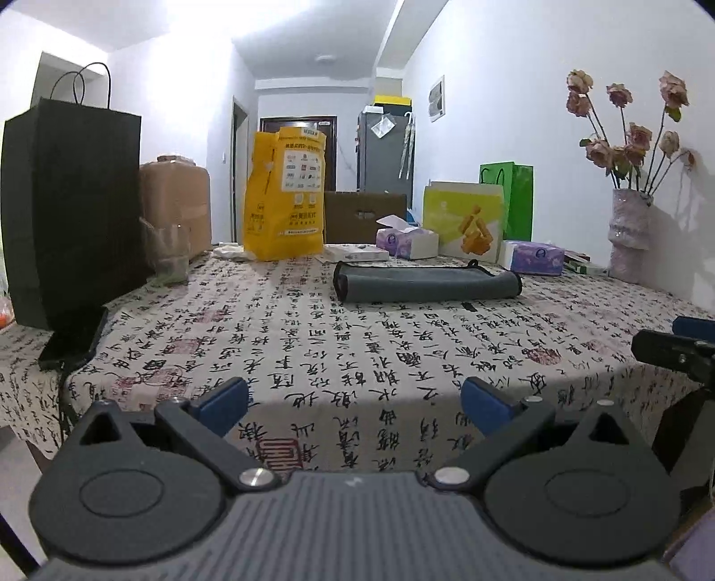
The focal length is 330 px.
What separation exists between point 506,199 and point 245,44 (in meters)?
3.694

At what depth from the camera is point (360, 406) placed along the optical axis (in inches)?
9.52

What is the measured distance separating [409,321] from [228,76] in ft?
12.385

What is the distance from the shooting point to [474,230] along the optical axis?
0.787m

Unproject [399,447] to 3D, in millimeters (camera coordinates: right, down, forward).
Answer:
(35, 122, 254)

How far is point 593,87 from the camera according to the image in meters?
0.741

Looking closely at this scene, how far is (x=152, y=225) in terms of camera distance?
1.824ft

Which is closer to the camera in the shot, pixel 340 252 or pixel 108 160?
pixel 108 160

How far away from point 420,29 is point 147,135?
2.591 metres

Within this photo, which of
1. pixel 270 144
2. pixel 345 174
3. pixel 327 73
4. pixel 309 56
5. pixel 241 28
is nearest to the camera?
pixel 270 144

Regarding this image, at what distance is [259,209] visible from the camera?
2.403 feet

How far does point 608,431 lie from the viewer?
6.8 cm

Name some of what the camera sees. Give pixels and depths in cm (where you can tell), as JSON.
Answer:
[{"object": "phone", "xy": [73, 337], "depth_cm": 28.5}, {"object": "green bag", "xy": [513, 200], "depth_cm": 79.1}, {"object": "black paper bag", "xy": [71, 206]}, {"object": "glass", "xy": [168, 259]}, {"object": "yellow-green box", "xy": [464, 220], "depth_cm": 79.6}, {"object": "yellow bag", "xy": [285, 195], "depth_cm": 70.3}]

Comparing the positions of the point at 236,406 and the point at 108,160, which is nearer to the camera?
the point at 236,406

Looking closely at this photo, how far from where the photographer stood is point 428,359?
30.5cm

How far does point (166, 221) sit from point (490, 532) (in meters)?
0.685

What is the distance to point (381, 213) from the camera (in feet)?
5.029

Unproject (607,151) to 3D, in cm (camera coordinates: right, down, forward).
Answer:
(56.1, -32.8, 53.3)
